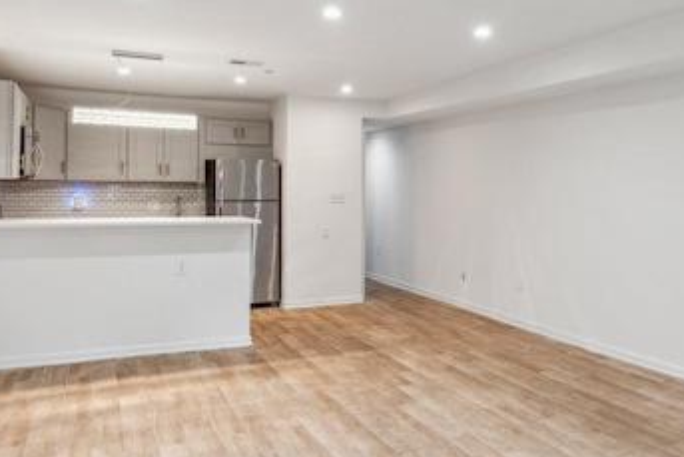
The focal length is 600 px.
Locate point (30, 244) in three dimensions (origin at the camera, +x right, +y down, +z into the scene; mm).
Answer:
(-2397, 104, 4903)

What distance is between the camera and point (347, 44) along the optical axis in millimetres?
4684

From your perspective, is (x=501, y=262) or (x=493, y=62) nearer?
(x=493, y=62)

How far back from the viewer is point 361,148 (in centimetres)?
749

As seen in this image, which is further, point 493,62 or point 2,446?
point 493,62

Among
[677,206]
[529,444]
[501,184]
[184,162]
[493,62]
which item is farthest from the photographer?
[184,162]

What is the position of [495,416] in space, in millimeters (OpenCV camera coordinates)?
(964, 1151, 3722)

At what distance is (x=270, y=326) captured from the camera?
632cm

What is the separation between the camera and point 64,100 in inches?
286

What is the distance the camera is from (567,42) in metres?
4.50

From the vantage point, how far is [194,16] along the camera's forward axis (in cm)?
405

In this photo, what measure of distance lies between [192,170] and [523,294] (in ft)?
14.0

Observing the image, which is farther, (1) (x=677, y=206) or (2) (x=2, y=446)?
(1) (x=677, y=206)

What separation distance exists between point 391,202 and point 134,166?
3.48 metres

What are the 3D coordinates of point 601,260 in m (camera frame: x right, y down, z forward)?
(2.26, 0.27, 5.04)

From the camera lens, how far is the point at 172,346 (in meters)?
5.30

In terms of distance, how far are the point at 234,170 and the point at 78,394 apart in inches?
135

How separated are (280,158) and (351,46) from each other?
2.82 metres

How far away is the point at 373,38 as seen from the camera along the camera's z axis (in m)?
4.49

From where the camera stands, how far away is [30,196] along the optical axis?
7218 mm

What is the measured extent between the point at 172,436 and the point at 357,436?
3.43 feet

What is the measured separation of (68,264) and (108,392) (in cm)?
124

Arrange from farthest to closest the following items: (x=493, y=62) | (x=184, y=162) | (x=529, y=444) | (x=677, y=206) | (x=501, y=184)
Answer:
1. (x=184, y=162)
2. (x=501, y=184)
3. (x=493, y=62)
4. (x=677, y=206)
5. (x=529, y=444)
